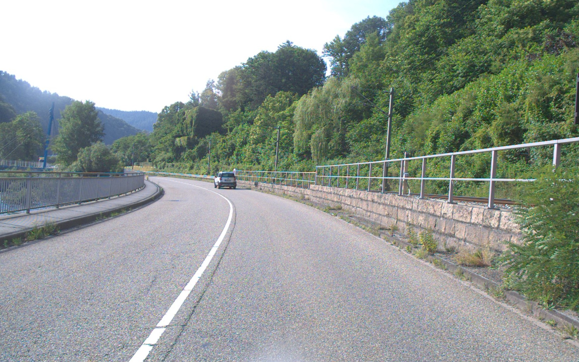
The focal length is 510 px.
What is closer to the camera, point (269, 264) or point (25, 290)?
point (25, 290)

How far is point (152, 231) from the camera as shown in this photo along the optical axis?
13.8 meters

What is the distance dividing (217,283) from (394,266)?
3.17m

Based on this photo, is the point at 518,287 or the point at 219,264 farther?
the point at 219,264

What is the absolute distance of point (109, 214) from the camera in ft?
60.8

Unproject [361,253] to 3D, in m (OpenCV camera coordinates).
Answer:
(1.46, 1.38, 10.32)

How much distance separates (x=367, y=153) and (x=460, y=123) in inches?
497

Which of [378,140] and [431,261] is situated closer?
[431,261]

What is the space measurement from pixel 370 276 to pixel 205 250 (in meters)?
3.97

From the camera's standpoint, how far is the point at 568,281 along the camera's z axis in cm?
613

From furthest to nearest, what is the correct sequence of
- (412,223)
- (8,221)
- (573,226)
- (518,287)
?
(8,221), (412,223), (518,287), (573,226)

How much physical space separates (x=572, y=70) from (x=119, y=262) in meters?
23.6

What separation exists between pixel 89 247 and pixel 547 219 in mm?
8505

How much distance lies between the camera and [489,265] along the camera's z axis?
330 inches

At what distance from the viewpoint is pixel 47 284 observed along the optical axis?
6.92 meters

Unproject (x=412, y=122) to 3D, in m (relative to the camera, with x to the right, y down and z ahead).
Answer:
(11.38, -5.13, 47.20)

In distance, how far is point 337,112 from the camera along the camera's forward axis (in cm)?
6032

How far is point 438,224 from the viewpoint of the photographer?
11388mm

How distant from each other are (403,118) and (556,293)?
4873 cm

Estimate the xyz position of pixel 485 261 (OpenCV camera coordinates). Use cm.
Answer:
(329, 128, 858)

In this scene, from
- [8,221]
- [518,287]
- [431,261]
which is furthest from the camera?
[8,221]

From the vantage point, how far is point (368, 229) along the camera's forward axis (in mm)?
14838

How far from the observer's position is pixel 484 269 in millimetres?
8003
